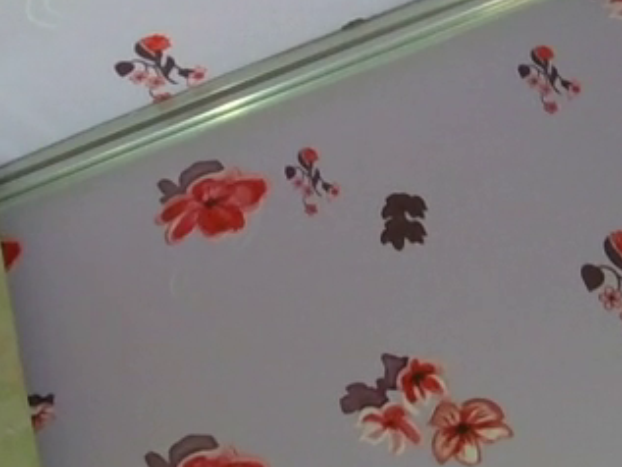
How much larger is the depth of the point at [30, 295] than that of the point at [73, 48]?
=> 120 mm
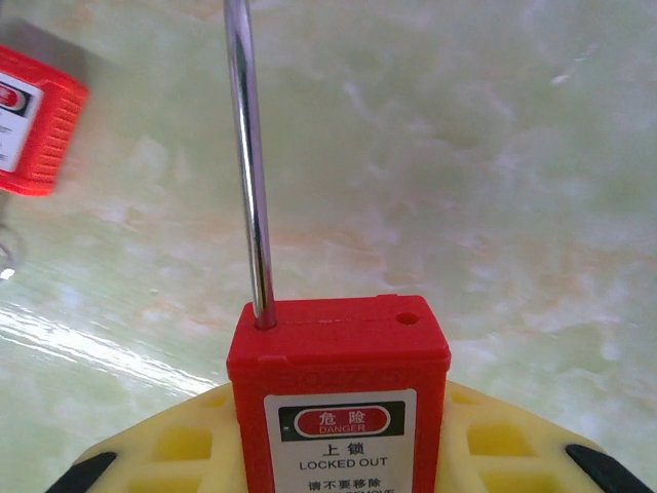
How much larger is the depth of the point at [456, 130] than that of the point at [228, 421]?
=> 109 mm
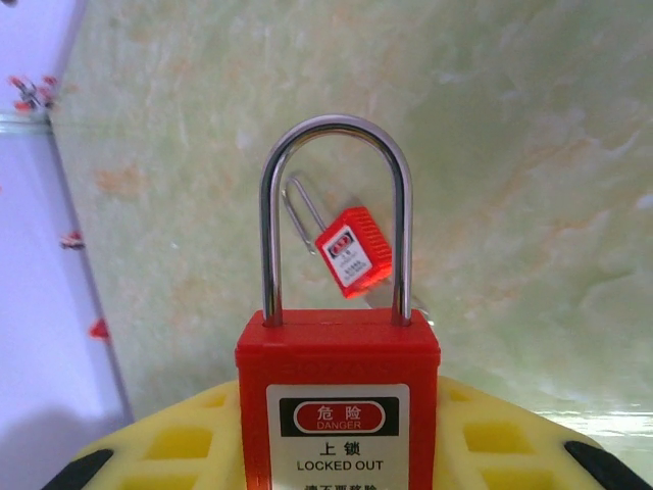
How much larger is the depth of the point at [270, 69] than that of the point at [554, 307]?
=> 106 mm
